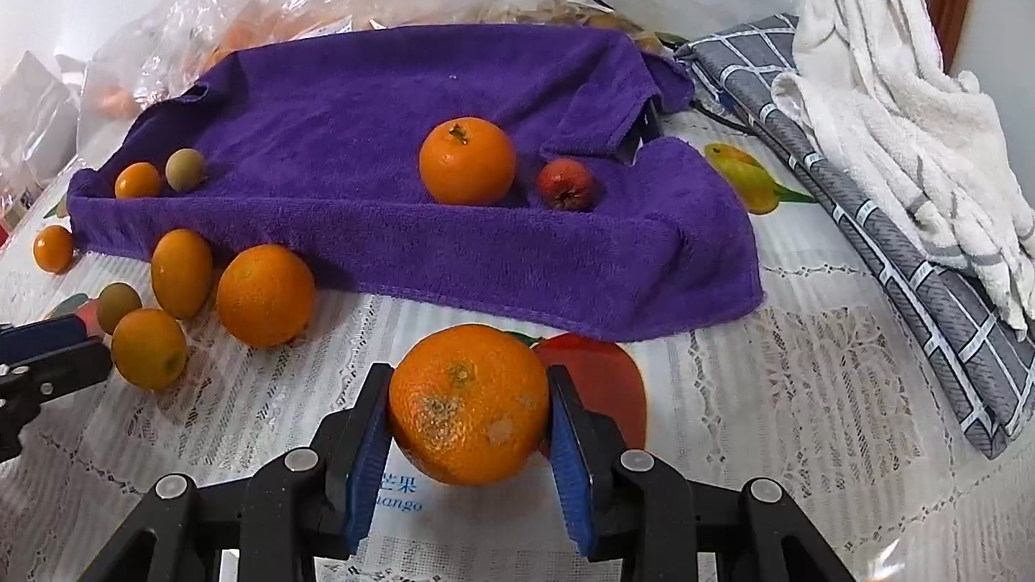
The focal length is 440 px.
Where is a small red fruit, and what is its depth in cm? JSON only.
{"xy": [566, 183], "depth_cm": 17.7}
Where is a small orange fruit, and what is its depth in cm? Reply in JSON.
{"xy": [137, 179], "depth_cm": 21.4}
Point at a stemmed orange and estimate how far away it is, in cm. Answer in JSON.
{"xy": [468, 162], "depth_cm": 17.4}
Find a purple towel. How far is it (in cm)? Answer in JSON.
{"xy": [389, 178], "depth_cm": 21.7}
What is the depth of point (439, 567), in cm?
10.4
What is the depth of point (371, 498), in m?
0.078
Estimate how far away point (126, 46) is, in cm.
31.9
